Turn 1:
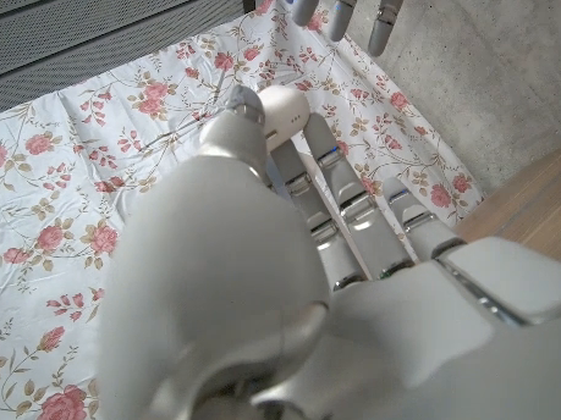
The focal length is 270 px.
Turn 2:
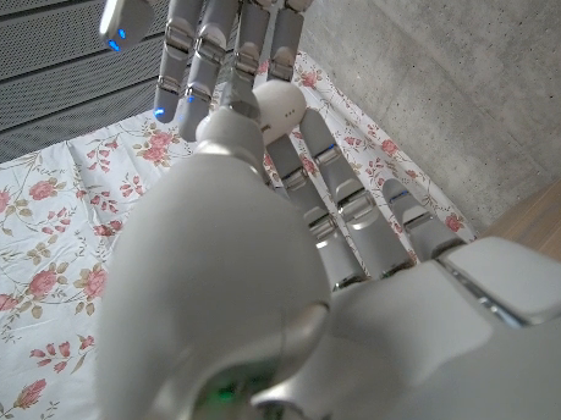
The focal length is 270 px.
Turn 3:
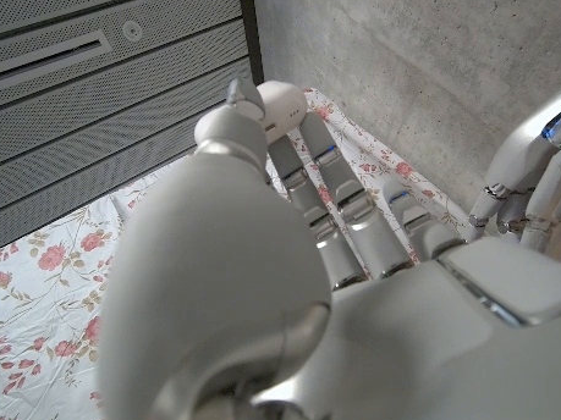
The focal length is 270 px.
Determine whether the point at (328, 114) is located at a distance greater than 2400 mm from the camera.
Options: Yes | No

No

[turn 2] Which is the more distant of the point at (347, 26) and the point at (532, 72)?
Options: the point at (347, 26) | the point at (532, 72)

the point at (347, 26)

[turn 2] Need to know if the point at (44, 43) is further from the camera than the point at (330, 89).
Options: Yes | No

Yes

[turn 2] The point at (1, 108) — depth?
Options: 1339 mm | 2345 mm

1339 mm

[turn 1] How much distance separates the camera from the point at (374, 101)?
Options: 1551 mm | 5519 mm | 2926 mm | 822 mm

822 mm

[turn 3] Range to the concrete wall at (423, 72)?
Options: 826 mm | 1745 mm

826 mm

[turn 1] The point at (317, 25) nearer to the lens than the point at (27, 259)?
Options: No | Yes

No

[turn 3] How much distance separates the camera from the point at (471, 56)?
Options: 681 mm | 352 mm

681 mm

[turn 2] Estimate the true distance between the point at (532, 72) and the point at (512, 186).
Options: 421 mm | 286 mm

286 mm

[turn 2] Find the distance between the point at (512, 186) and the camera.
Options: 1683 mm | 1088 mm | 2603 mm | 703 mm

703 mm

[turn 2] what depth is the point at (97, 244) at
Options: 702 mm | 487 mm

702 mm

